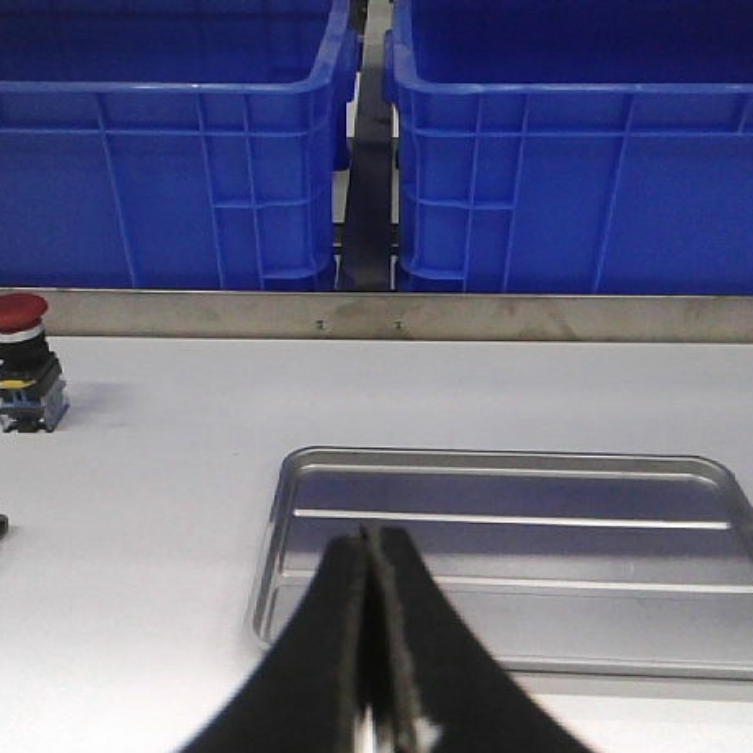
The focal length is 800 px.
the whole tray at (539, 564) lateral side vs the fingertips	right
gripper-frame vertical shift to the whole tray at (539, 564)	down by 14.2 cm
